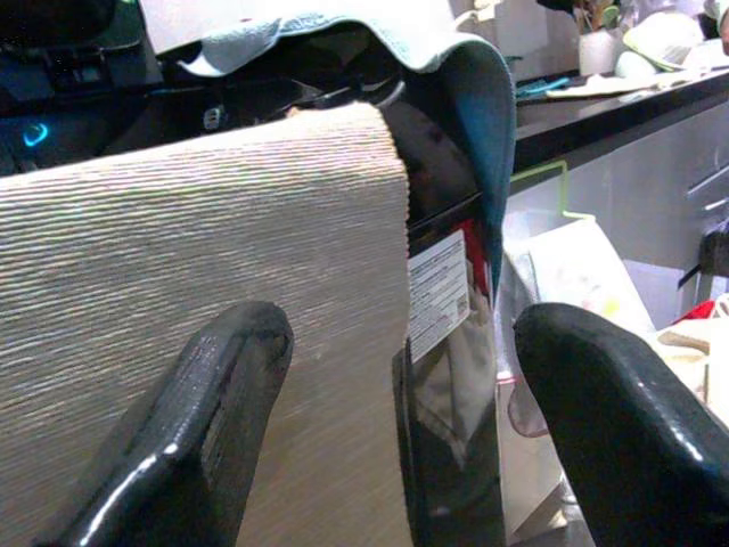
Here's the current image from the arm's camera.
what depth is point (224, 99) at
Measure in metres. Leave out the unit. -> 0.353
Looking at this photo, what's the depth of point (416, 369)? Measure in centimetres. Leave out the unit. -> 22.0
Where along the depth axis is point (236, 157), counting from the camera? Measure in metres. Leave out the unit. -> 0.133
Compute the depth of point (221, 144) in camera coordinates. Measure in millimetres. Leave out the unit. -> 133
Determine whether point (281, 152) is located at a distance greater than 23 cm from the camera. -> No
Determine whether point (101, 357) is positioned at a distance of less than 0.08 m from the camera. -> No
